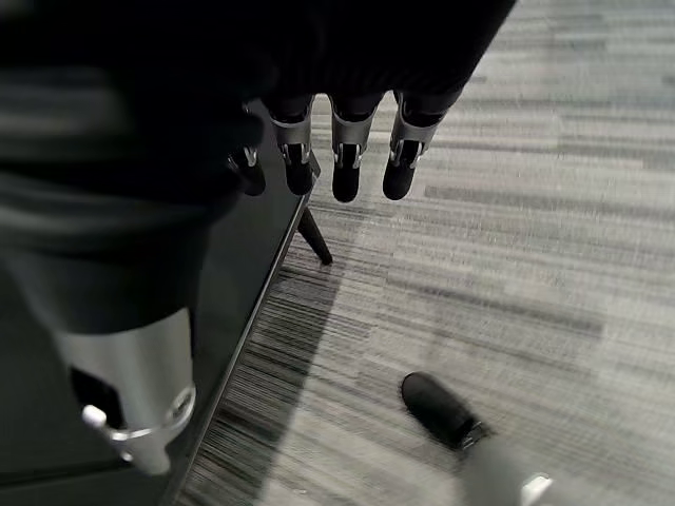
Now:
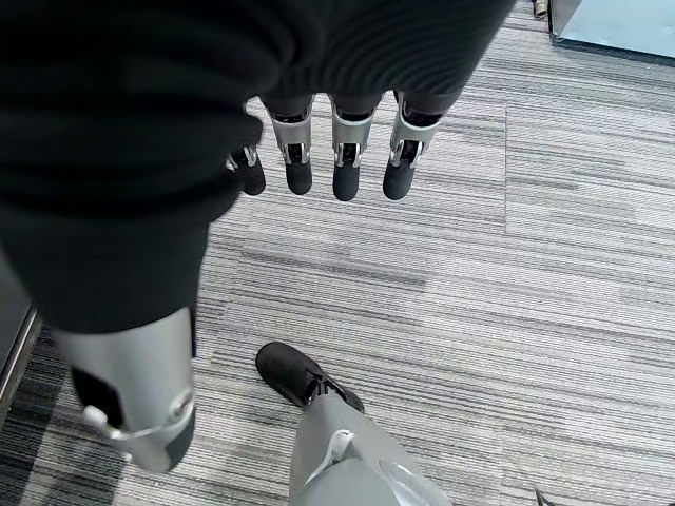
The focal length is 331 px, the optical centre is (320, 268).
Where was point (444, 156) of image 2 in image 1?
[622, 185]
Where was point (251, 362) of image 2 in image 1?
[396, 388]
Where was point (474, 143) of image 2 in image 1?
[659, 171]
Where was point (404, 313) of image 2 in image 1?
[575, 360]
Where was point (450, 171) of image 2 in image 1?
[631, 201]
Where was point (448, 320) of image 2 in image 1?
[634, 375]
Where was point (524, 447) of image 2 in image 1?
out of view
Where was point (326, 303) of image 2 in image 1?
[477, 338]
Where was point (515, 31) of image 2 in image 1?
out of view
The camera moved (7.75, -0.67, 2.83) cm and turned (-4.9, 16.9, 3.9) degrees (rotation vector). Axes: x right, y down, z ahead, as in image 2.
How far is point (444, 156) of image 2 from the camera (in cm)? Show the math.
Match in image 1: (622, 185)
Lens distortion: small
With the camera's turn undone = (622, 185) rotated by (4.9, -16.9, -3.9) degrees = (477, 158)
Disparity in x = 477 − 444 = 33 px
Pixels from centre = 477 − 320 = 157 px
Depth = (focal length × move right − pixels from centre × move ahead) / disparity = (331 × 7.75 − 157 × 2.83) / 33 = (2565.25 − 444.31) / 33 = 2120.94 / 33 = 64.3 cm
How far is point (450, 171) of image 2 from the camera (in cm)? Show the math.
Match in image 1: (631, 201)
Lens distortion: small
With the camera's turn undone = (631, 201) rotated by (4.9, -16.9, -3.9) degrees = (483, 172)
Disparity in x = 483 − 450 = 33 px
Pixels from centre = 483 − 320 = 163 px
Depth = (focal length × move right − pixels from centre × move ahead) / disparity = (331 × 7.75 − 163 × 2.83) / 33 = (2565.25 − 461.29) / 33 = 2103.96 / 33 = 63.8 cm
